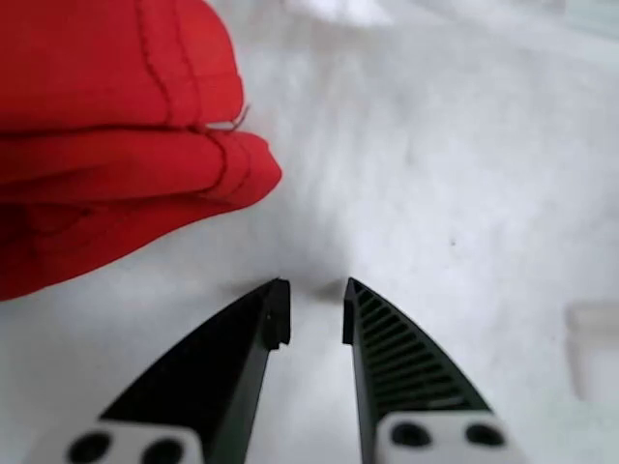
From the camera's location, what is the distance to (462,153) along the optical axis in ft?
0.373

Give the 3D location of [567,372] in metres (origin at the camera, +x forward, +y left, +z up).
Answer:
(0.133, -0.078, -0.042)

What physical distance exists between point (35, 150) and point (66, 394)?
0.108 metres

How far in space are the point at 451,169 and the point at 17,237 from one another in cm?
10.9

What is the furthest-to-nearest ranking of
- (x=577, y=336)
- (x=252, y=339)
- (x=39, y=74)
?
(x=577, y=336) > (x=252, y=339) > (x=39, y=74)

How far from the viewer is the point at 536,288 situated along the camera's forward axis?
0.125 metres

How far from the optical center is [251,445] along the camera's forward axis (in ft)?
0.482

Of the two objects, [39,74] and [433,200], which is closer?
[39,74]

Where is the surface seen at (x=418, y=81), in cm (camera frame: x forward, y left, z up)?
(10.9, -2.7, 3.7)

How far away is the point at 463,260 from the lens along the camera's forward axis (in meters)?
0.123

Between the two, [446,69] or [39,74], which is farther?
[446,69]

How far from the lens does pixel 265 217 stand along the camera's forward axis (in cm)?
12.2

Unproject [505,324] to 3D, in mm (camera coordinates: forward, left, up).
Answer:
(129, -58, -27)

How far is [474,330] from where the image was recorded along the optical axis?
13.0cm

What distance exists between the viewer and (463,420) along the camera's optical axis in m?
0.076

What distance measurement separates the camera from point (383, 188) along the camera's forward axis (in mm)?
117

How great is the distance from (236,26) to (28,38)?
2.12 inches

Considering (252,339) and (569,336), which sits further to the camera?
(569,336)

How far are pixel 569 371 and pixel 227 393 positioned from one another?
0.106 m

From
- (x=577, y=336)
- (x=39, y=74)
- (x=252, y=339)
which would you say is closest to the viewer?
(x=39, y=74)

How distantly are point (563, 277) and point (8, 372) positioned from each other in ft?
0.575

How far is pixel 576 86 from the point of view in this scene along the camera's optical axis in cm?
10.7

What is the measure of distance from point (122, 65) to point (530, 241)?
10.8cm
